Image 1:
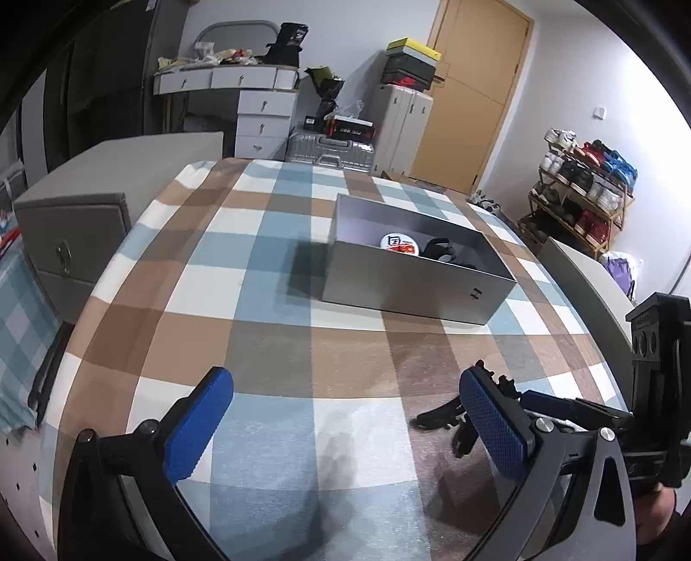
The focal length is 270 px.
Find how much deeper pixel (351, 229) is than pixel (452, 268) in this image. 3.0 inches
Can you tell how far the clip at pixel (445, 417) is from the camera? 6.6 inches
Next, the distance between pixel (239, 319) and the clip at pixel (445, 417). 6.9 inches
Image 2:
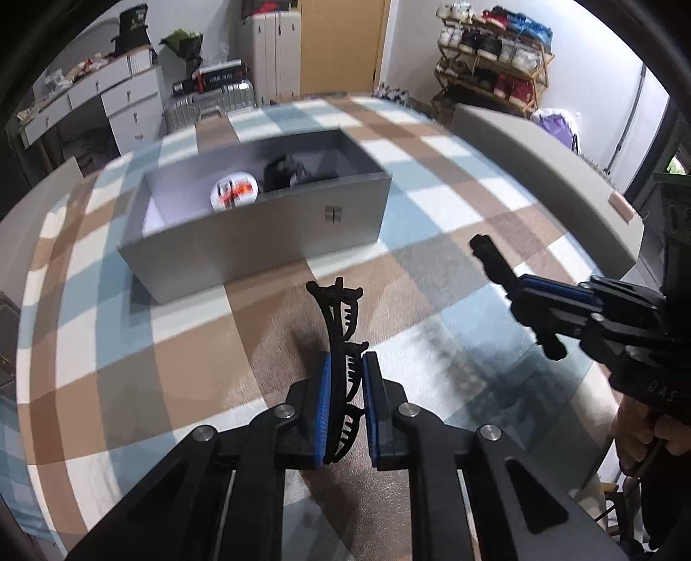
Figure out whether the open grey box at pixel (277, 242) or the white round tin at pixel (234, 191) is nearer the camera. the open grey box
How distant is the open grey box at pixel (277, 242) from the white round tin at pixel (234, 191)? 2.9 inches
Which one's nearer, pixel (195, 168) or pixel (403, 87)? pixel (195, 168)
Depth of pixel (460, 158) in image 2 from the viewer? 13.0 inches
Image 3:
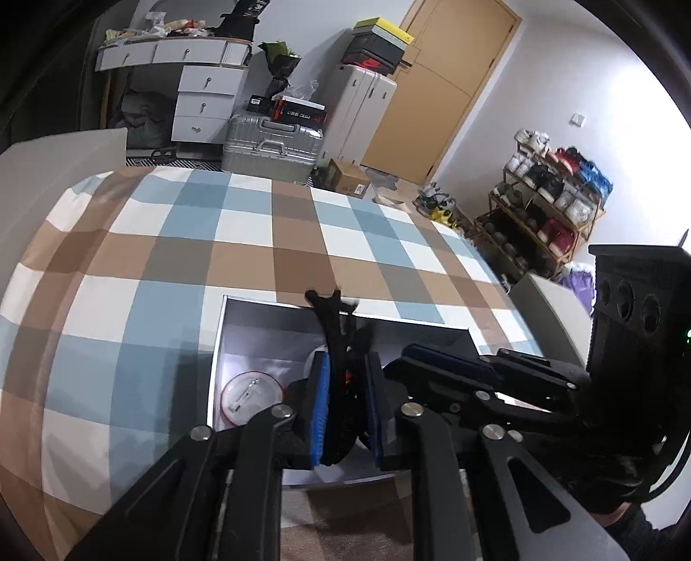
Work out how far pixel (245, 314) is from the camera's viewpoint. 5.6 inches
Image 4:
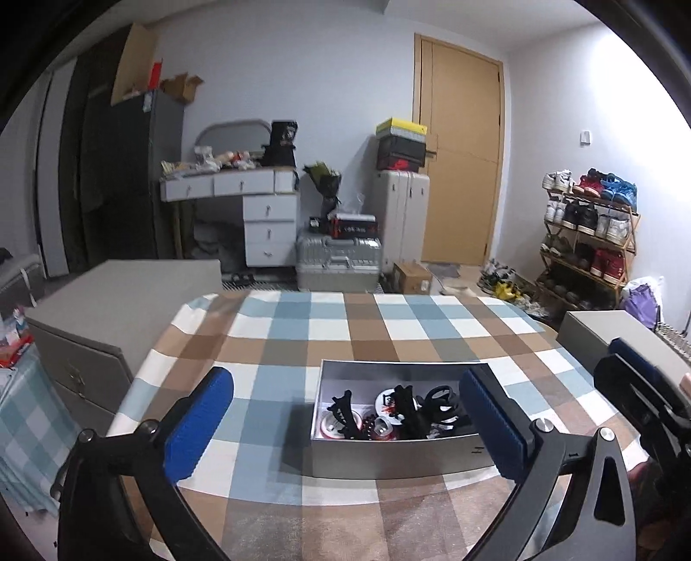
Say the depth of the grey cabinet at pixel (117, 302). 13.7 inches
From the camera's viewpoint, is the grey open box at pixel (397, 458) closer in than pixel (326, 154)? yes
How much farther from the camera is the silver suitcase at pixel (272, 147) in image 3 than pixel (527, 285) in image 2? 38.4 inches
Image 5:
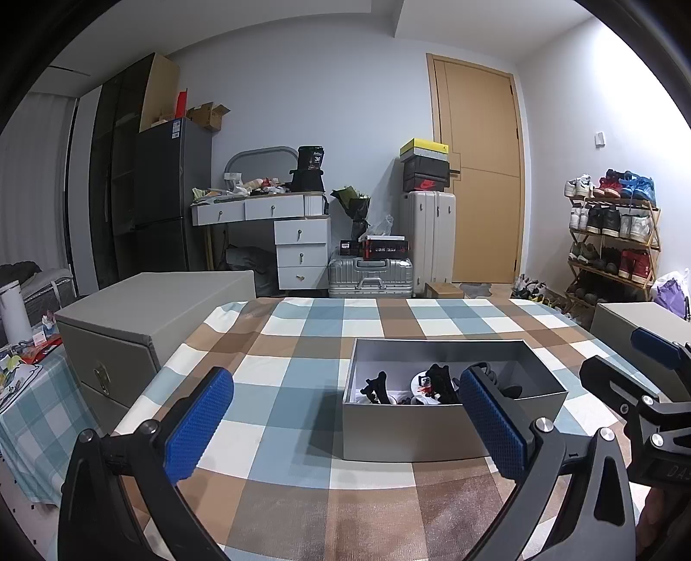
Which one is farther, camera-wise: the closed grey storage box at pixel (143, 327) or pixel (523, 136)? pixel (523, 136)
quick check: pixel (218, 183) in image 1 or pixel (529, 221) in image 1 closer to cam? pixel (218, 183) in image 1
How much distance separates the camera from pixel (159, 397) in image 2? 5.1 inches
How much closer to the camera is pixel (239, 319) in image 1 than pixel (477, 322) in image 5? 9.2 inches
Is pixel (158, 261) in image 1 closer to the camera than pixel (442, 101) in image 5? yes
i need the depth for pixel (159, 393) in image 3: 5.3 inches
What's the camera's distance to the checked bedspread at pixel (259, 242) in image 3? 10.6 inches
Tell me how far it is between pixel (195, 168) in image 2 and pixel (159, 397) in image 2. 7.1 inches
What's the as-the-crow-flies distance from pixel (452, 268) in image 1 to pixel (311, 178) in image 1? 13.7 inches
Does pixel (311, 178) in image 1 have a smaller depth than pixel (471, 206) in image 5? yes
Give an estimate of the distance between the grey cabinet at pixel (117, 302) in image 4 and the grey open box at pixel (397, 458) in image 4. 19.5 inches
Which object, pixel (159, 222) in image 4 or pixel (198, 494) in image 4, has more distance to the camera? pixel (159, 222) in image 4
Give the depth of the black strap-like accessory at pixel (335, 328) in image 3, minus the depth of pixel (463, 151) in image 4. -69.1 inches
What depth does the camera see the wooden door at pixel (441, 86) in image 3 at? 60.8 inches
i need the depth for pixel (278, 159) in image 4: 58.2 inches
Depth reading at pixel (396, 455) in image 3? 2.5 inches
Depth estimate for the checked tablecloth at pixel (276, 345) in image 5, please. 14.4 inches
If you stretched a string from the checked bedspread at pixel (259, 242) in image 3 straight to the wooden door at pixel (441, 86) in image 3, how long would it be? 87.7 inches
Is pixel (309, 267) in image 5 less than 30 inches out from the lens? no
